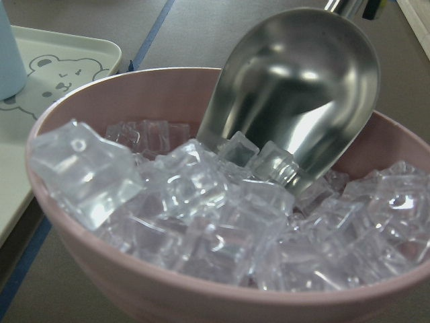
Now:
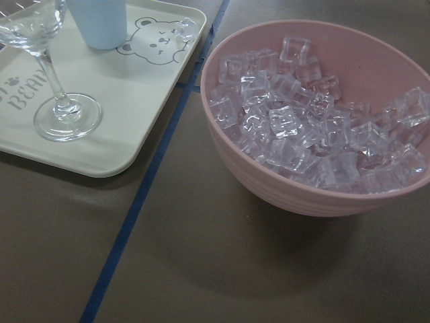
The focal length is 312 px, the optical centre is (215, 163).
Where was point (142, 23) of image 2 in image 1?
[39, 63]
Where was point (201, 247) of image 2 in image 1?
out of view
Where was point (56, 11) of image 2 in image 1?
out of view
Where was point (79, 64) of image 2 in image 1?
out of view
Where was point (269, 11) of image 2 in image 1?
[208, 38]
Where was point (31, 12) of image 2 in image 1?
out of view
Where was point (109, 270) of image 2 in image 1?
out of view
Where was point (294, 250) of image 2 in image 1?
out of view
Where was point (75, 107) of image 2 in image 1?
out of view
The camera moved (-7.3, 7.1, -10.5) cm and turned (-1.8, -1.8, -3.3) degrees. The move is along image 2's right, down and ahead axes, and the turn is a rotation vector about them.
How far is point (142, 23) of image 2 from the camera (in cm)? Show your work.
In image 1: (39, 63)
Lens distortion: small
With the camera's turn undone = (39, 63) rotated by (1.8, 1.8, 3.3) degrees = (56, 44)
Disparity in x = 56 - 142 = -86 px
Pixels from centre = 56 - 215 = -159 px
Depth = (focal length · move right - pixels from centre · move ahead) / disparity = (312 · (-7.3) - (-159) · (-10.5)) / (-86) = (-2277.6 - 1669.5) / (-86) = -3947.1 / (-86) = 45.9 cm
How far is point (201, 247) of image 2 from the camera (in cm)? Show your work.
In image 1: out of view, so can't triangulate
Depth by eye ≈ 27.0 cm
